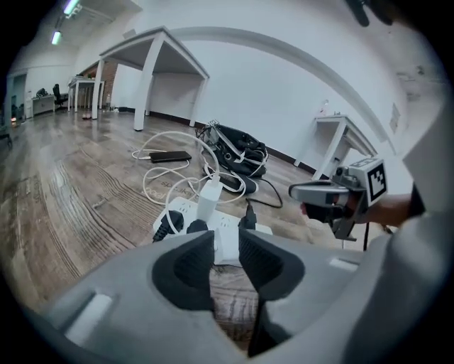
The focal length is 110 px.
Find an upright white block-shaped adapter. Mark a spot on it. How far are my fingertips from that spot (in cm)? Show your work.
Where the fingertips would meet: at (233, 228), depth: about 11.0 cm
Upright white block-shaped adapter: at (209, 200), depth: about 15.3 cm
Ahead = object depth - fingertip depth = 15.3 - 11.0 = 4.3 cm
Right of the fingertips: about -3.2 cm
Down from the fingertips: about -2.3 cm
Straight-line distance = sqrt(ahead^2 + right^2 + down^2) = sqrt(4.3^2 + (-3.2)^2 + (-2.3)^2) = 5.8 cm
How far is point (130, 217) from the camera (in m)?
0.16
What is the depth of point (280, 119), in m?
1.23
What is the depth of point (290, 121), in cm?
121.0
